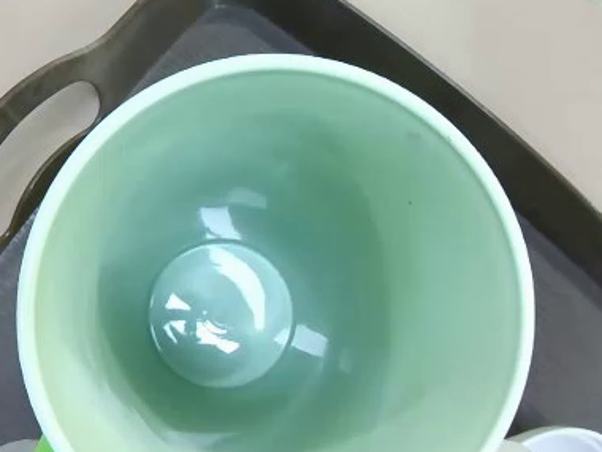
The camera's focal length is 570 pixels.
The z-distance from the camera to the spot at pixel (262, 151) is one hundred twenty-four millimetres.
The z-distance from the camera to the spot at pixel (254, 7) is two hundred sixty-six millimetres.
The z-distance from the camera to the spot at pixel (510, 284) is ninety-six millimetres.
The z-distance from the camera to the spot at pixel (247, 278) is one hundred ninety-seven millimetres.
The z-distance from the camera to the spot at pixel (373, 61) is two hundred sixty-two millimetres.
